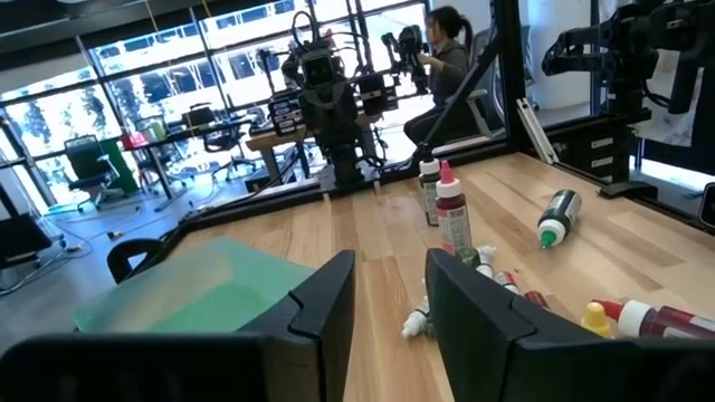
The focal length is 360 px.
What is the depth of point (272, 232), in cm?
65.8
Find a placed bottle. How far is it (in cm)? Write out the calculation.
Pixel: (453, 217)
Endpoints: (443, 161), (459, 252)
Size in pixels = sqrt((459 - 443)^2 + (252 - 161)^2) = 92 px
Physical size: about 10.9 cm
Distance = focal length * physical size / size in pixels = 360 * 10.9 / 92 = 42.7 cm
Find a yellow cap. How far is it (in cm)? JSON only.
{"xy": [597, 322], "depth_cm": 16.0}
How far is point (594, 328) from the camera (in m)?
0.160
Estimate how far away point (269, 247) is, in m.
0.597
